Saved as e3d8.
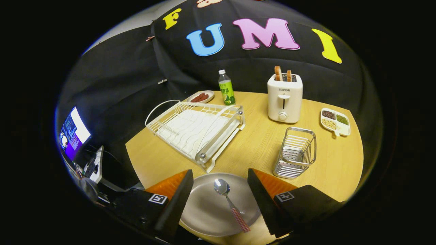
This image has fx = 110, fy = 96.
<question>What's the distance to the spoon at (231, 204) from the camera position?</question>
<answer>It's roughly 191 mm from the lens.</answer>
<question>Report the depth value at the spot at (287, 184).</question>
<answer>Roughly 85 mm.</answer>
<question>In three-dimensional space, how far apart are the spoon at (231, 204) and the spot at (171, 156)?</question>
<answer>approx 282 mm</answer>
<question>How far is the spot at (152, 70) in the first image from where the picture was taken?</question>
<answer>793 mm, roughly.</answer>
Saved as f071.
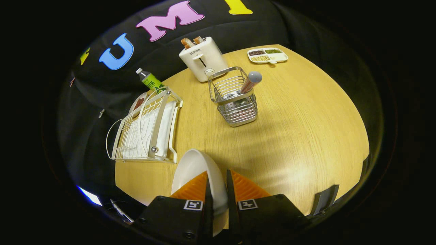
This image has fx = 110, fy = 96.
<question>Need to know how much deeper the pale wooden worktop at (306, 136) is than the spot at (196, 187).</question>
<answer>Looks like 78 mm.</answer>
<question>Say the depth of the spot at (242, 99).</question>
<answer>It's 183 mm away.</answer>
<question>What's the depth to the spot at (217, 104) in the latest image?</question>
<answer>It's about 184 mm away.</answer>
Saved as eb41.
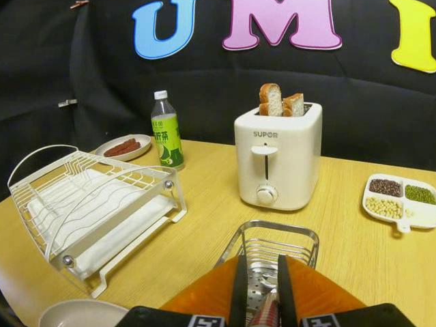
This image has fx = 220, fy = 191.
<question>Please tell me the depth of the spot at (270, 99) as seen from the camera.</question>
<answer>About 357 mm from the camera.</answer>
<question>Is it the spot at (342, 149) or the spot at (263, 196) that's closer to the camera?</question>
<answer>The spot at (263, 196) is closer.</answer>
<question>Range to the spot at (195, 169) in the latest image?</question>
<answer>The camera is 532 mm from the spot at (195, 169) in the latest image.</answer>
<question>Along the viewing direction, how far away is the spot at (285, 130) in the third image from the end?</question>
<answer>It's roughly 338 mm from the lens.</answer>
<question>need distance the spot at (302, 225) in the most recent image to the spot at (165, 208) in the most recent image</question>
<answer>approx 224 mm</answer>
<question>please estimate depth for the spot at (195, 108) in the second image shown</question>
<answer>Estimated at 335 mm.</answer>
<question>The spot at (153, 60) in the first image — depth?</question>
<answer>Roughly 749 mm.</answer>
